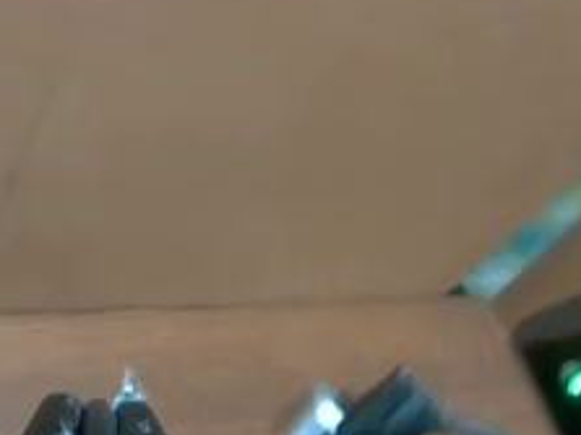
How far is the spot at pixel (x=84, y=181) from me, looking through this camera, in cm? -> Approx. 69.7 cm
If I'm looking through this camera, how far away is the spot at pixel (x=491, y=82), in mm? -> Approx. 846 mm
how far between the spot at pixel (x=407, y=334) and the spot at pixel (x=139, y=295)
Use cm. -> Approx. 37.5 cm
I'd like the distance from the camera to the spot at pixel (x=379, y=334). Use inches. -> Approx. 42.3 in
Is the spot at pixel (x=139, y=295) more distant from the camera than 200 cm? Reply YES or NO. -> NO
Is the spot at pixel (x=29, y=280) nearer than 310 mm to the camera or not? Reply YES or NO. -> NO
